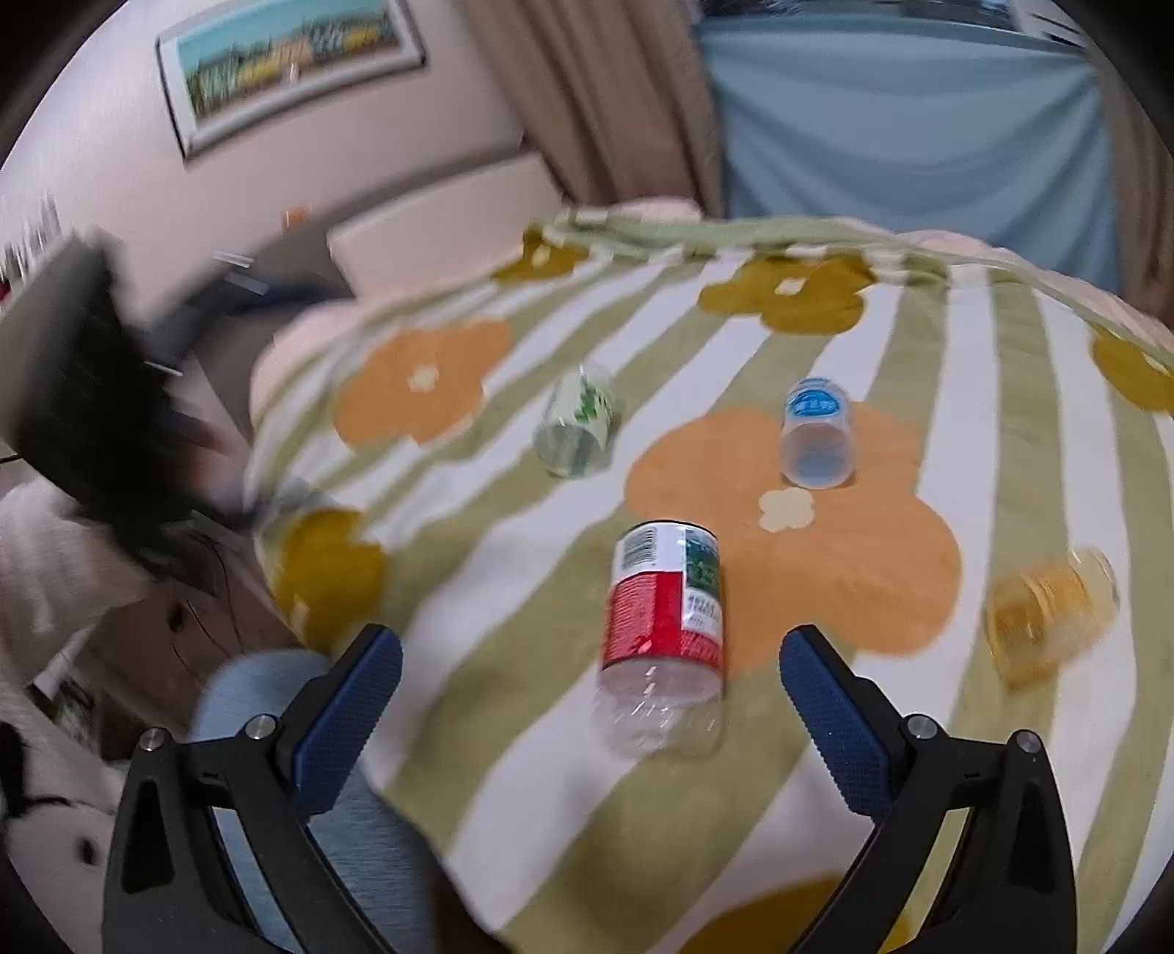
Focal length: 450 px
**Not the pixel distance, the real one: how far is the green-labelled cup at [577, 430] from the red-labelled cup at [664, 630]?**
They're about 0.202m apart.

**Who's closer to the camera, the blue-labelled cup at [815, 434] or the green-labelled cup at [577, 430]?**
The blue-labelled cup, it seems.

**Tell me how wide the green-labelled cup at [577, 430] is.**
About 0.066m across.

